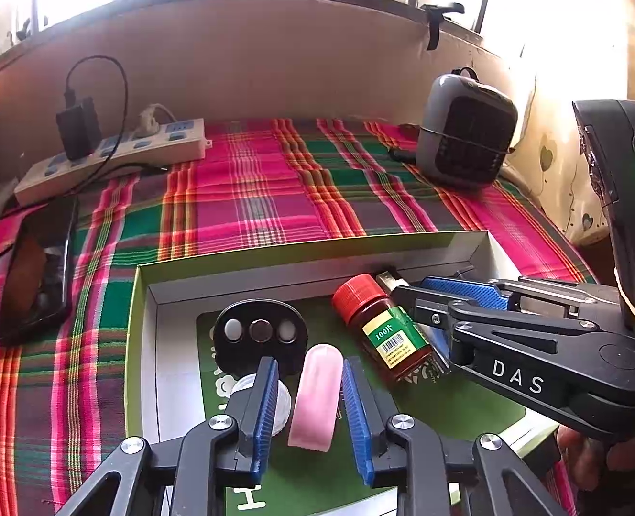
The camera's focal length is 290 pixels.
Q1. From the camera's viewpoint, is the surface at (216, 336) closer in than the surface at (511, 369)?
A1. Nope

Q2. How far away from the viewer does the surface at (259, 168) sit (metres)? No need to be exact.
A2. 0.29 m

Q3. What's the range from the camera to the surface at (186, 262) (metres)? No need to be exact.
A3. 0.15 m

